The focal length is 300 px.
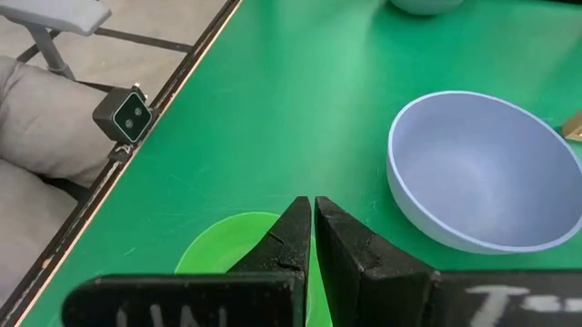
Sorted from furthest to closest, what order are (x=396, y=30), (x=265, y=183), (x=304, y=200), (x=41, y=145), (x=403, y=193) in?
(x=41, y=145)
(x=396, y=30)
(x=265, y=183)
(x=403, y=193)
(x=304, y=200)

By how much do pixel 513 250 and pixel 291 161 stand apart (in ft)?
0.698

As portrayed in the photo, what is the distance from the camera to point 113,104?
0.330 meters

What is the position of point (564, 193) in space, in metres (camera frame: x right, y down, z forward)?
(0.215, 0.024, 0.227)

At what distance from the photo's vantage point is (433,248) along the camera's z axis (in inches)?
10.83

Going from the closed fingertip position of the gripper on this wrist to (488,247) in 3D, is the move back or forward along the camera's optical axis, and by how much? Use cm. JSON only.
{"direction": "forward", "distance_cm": 9.0}

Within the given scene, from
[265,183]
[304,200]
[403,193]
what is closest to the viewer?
[304,200]

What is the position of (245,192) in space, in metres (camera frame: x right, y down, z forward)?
(-0.046, 0.031, 0.318)

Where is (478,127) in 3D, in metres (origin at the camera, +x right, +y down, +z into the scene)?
(0.188, -0.035, 0.289)

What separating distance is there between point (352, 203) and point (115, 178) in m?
0.269

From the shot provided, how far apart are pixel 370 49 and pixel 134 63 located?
1.760 metres

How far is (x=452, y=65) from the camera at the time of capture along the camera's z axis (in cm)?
41.3

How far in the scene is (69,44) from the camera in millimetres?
1922

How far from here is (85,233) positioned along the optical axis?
30.2 centimetres

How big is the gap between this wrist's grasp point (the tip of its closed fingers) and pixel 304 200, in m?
0.013

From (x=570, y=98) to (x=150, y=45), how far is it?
2049 mm

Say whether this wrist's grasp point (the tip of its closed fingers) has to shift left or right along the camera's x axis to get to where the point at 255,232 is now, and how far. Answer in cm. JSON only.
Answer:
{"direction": "left", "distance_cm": 3.9}

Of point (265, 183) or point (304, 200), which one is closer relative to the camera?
point (304, 200)

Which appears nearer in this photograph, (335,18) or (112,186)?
(112,186)

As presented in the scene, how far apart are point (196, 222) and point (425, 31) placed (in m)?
0.440

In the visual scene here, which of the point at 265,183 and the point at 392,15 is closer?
the point at 265,183

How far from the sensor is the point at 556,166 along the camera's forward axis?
24.1cm

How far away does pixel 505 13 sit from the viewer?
477mm

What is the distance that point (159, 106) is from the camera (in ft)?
1.303

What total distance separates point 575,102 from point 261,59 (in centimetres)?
41.4

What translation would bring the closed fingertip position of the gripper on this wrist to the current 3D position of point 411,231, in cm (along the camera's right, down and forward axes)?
(10.9, 4.7, 17.6)

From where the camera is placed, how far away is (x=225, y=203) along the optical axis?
312 mm
